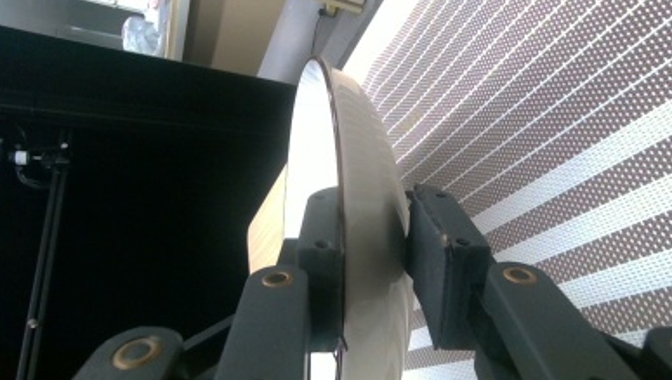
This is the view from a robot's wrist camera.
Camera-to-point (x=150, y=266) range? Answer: 1.31 meters
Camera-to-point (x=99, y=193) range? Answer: 1.30 meters
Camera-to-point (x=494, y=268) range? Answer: 0.07 meters
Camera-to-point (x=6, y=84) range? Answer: 1.21 meters
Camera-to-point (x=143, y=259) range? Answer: 1.30 meters
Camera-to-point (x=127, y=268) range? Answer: 1.27 meters
